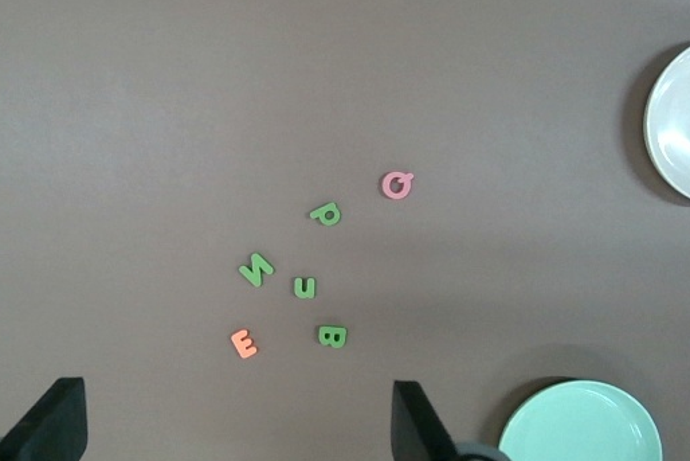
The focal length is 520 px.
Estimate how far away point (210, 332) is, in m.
0.627
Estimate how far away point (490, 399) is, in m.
0.636
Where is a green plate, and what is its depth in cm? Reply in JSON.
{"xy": [581, 428], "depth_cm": 63.5}
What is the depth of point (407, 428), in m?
0.133
